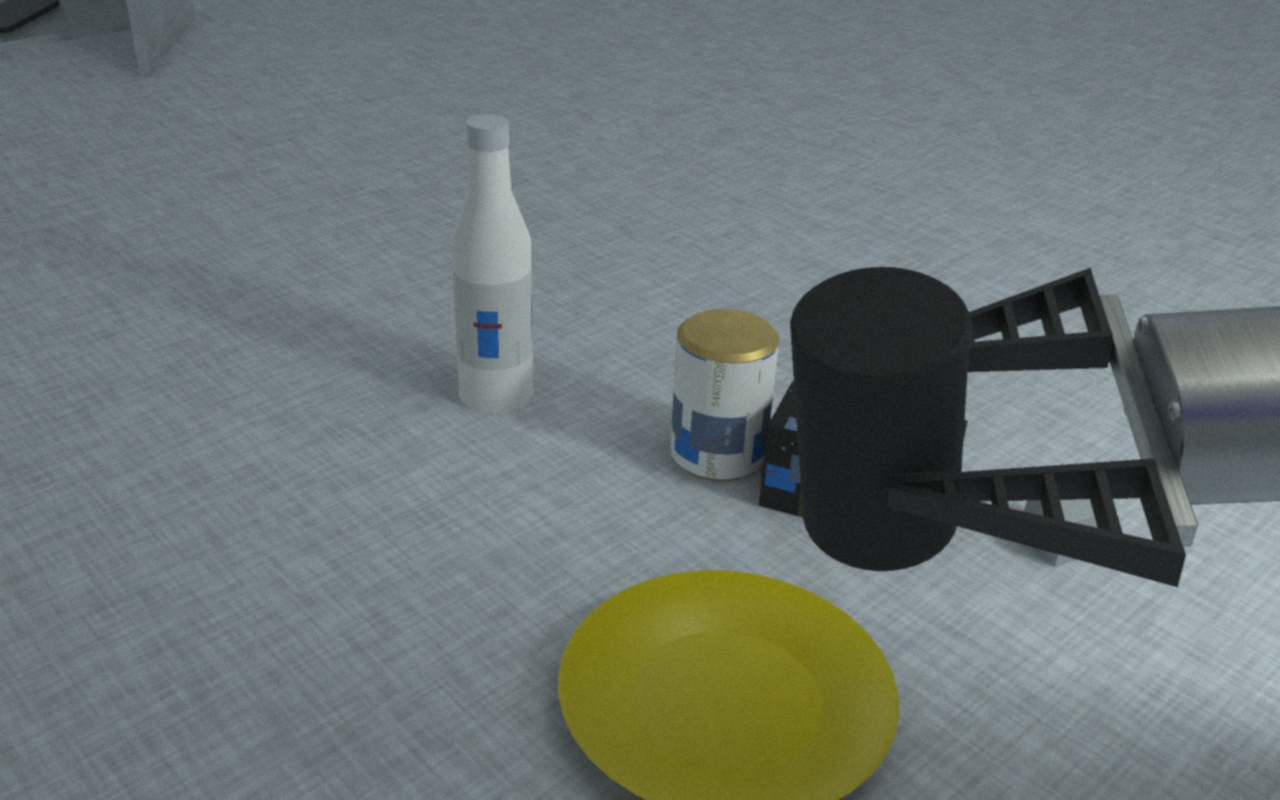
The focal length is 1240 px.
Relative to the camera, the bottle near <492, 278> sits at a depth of 0.93 metres.
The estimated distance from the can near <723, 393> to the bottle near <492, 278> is 0.20 metres.
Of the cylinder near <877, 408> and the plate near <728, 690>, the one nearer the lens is the cylinder.
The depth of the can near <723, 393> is 0.88 metres.
